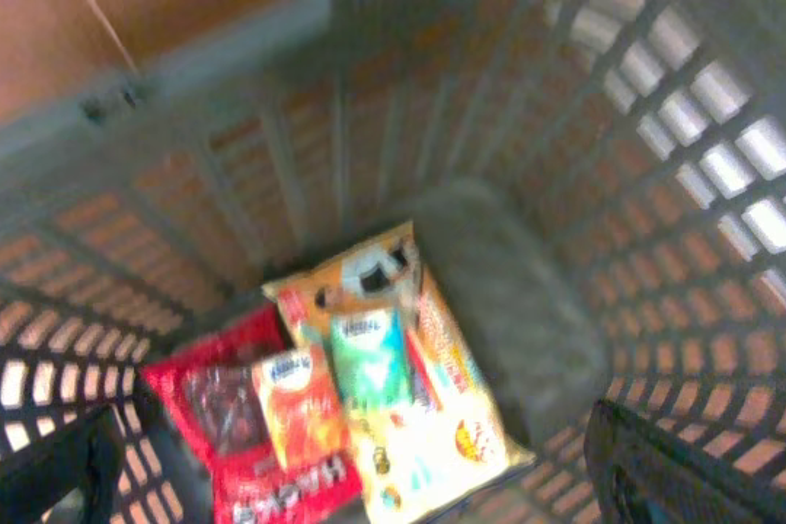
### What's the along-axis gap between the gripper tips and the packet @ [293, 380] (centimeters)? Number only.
20.3

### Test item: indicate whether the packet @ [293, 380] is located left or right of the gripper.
left

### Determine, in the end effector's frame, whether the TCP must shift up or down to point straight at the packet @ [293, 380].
down

